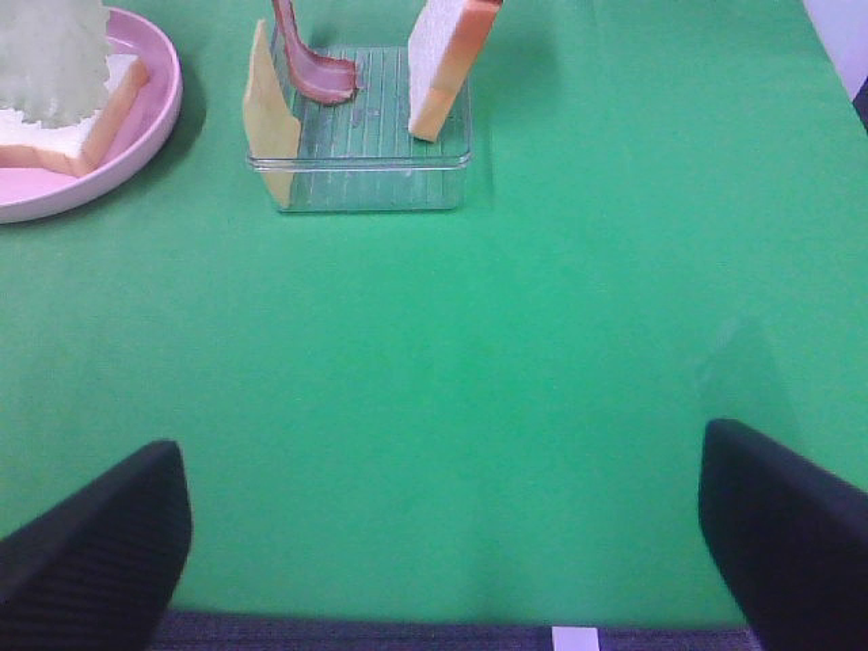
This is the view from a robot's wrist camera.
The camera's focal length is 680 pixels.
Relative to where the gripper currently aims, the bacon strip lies 7 cm to the left and 5 cm up.
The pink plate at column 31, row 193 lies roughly 42 cm from the fingertips.
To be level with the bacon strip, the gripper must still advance 43 cm.
